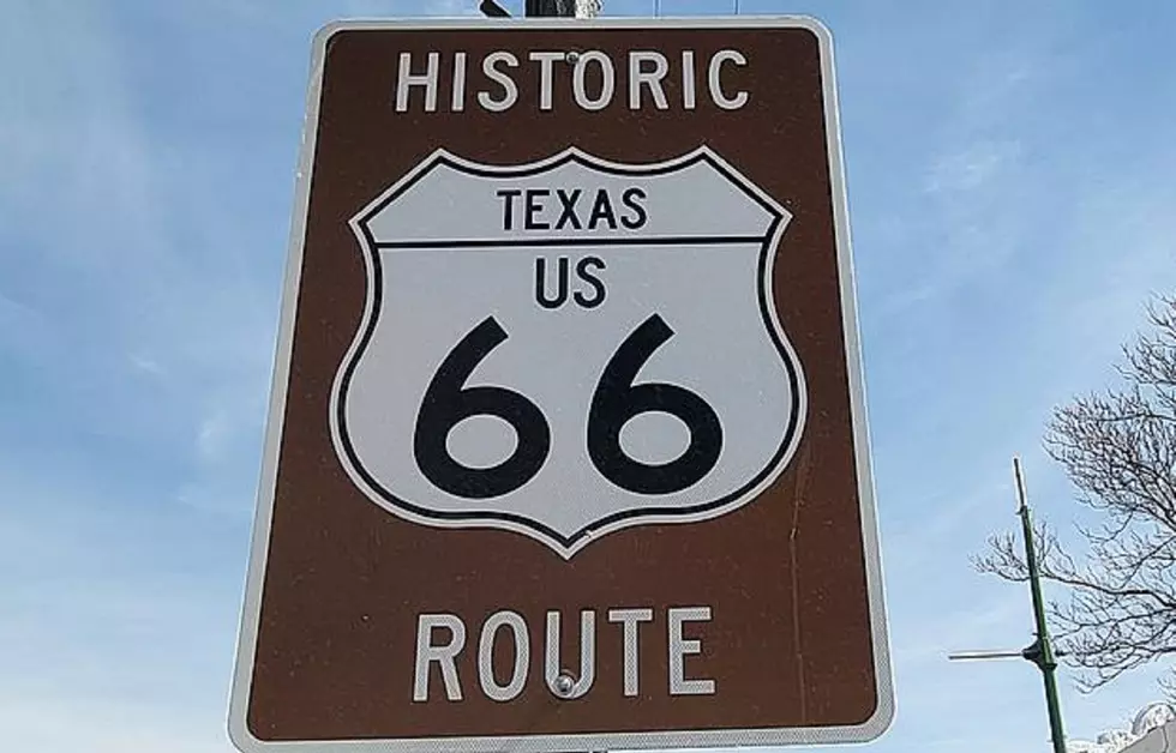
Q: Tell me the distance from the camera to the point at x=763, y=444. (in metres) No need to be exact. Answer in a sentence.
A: That's 2.0 m.
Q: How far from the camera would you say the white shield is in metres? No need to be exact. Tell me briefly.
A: Looks like 2.1 m.
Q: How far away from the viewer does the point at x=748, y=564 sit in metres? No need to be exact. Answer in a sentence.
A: I'd estimate 2.0 m.
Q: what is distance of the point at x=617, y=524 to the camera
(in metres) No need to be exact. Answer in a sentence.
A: The camera is 2.0 m from the point at x=617, y=524.
